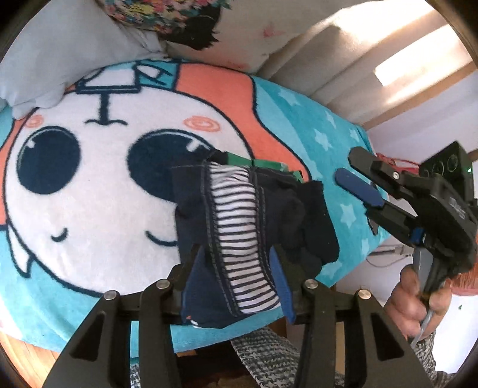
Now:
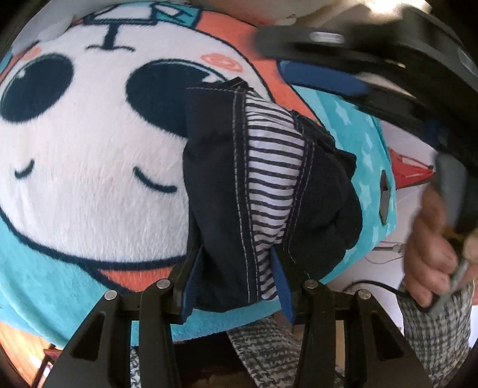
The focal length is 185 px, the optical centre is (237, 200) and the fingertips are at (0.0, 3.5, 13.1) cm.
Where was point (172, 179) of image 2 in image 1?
[174, 236]
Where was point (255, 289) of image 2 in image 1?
[237, 308]
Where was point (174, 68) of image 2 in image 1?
[163, 138]
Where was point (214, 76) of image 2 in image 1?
[196, 141]
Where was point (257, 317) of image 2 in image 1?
[252, 329]
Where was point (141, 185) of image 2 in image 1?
[152, 243]
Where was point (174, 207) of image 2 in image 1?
[176, 256]
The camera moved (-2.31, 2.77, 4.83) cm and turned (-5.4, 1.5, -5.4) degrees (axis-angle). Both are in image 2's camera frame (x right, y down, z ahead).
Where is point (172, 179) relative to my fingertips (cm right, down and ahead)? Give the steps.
Same point in image 1: (174, 236)
Lens distortion: too large to triangulate
Estimated depth ≈ 12.3 cm
Right of the camera ≈ -4.5 cm
Down from the camera ≈ -1.5 cm
From the fingertips = (right, down, depth) - fingertips = (-4.5, -1.5, 12.3) - (0.0, 3.5, 13.1) = (-4.5, -5.0, -0.8) cm
Is that point where the fingertips would close? no
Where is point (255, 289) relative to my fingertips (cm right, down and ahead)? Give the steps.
Same point in image 1: (237, 308)
Lens distortion: too large to triangulate
Estimated depth ≈ 11.1 cm
Right of the camera ≈ 1.2 cm
Down from the camera ≈ 5.8 cm
From the fingertips = (right, down, depth) - fingertips = (1.2, 5.8, 11.1) - (0.0, 3.5, 13.1) = (1.2, 2.3, -2.0) cm
Is that point where the fingertips would close? maybe
